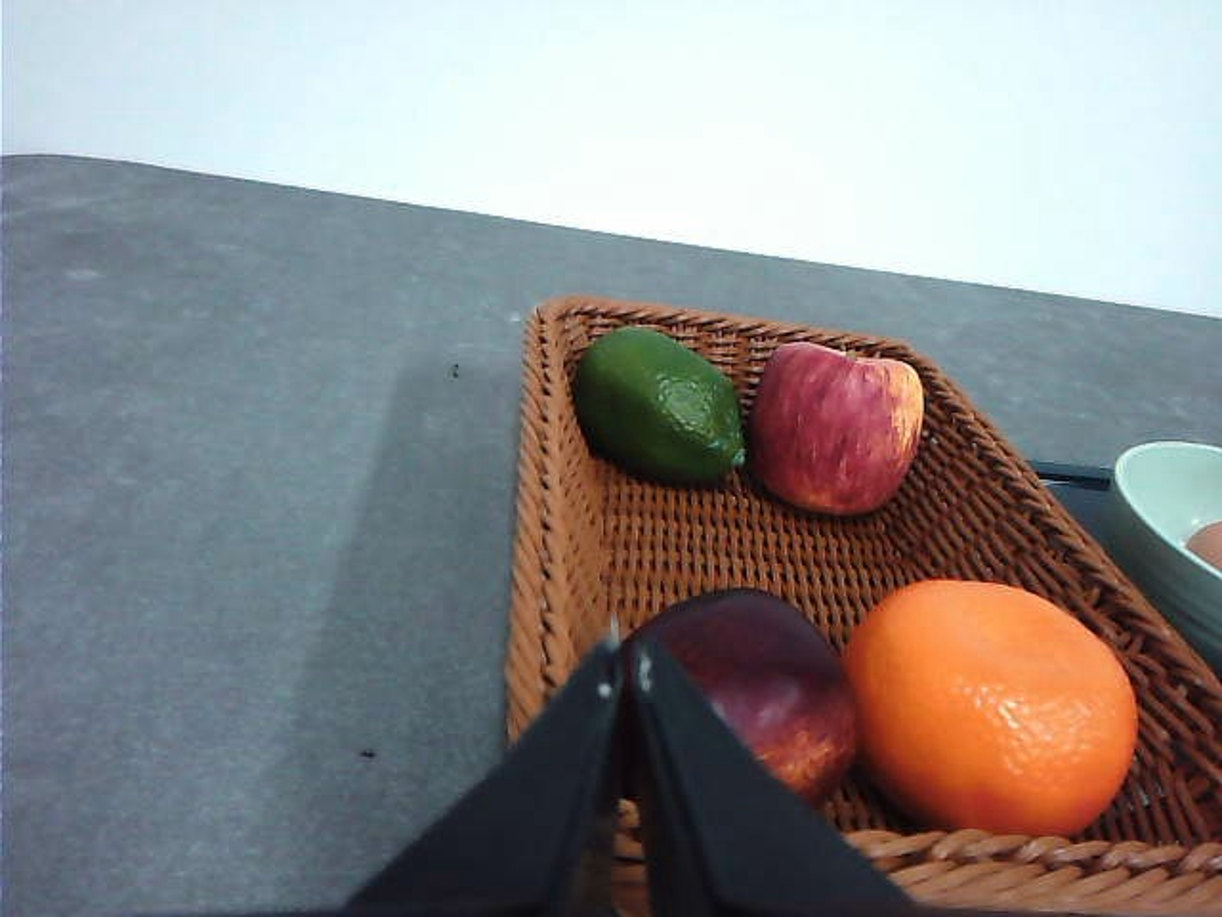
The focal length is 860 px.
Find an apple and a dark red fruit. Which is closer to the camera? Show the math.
Apple: pixel (835, 425), depth ≈ 34.1 cm
Dark red fruit: pixel (764, 684), depth ≈ 20.6 cm
Comparison: 20.6 < 34.1
Closer to the camera: dark red fruit
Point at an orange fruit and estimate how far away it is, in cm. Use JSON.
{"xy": [990, 707], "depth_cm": 21.6}
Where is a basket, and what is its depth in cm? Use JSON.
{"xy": [554, 574], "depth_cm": 23.0}
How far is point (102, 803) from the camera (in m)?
0.22
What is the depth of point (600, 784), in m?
0.09
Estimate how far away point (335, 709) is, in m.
0.26
